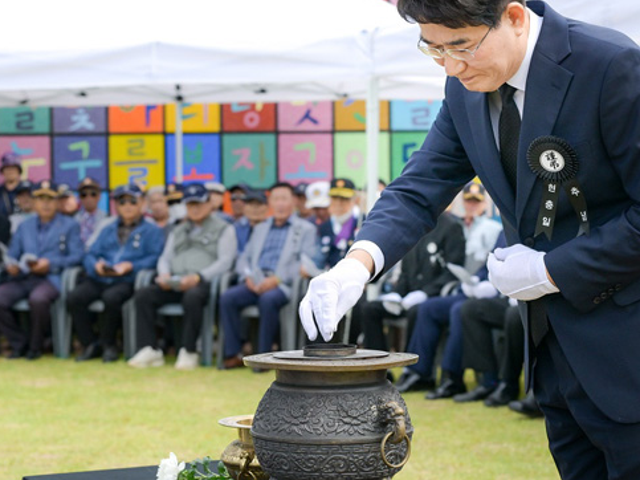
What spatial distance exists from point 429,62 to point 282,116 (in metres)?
5.61

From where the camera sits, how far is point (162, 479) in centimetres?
294

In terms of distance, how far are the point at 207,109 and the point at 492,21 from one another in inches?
421

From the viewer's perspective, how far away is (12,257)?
393 inches

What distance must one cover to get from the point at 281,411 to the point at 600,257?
0.80 metres

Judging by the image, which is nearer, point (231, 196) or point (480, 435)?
point (480, 435)

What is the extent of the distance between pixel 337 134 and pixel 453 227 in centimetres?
445

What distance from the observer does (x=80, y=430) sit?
631 centimetres

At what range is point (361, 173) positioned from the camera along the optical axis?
482 inches

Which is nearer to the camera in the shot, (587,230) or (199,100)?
(587,230)

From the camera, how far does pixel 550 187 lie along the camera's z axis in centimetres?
198

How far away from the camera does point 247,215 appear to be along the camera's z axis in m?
9.74

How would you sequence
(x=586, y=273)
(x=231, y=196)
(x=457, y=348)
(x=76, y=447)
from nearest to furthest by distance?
(x=586, y=273) → (x=76, y=447) → (x=457, y=348) → (x=231, y=196)

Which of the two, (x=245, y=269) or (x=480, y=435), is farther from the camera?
(x=245, y=269)

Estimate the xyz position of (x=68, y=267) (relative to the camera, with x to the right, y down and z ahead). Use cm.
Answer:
(-209, 22, 978)

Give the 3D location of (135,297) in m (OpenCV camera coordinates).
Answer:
(-1.44, 0.45, 9.19)

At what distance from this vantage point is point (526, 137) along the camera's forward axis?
2003 millimetres

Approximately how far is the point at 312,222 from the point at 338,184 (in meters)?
0.98

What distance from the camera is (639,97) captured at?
1891mm

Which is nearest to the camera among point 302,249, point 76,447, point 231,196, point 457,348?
point 76,447

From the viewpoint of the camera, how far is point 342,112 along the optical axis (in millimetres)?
12194

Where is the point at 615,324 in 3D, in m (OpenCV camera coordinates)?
(0.51, 0.15, 1.98)

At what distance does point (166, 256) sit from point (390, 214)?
7.18 m
